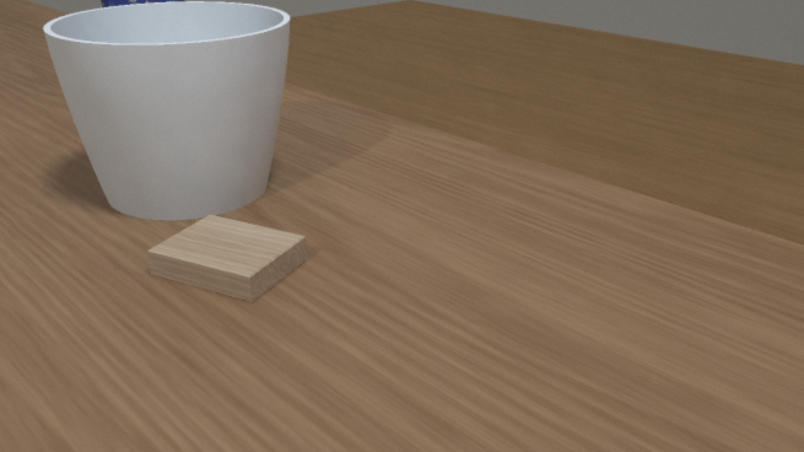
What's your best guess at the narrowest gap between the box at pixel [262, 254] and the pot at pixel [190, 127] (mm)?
26 mm
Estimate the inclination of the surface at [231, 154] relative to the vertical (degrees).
12°
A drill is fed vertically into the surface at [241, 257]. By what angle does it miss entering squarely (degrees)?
0°
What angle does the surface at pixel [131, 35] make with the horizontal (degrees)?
82°
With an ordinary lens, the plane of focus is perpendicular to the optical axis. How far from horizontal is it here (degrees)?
65°
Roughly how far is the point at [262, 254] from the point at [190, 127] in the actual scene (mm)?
90 mm
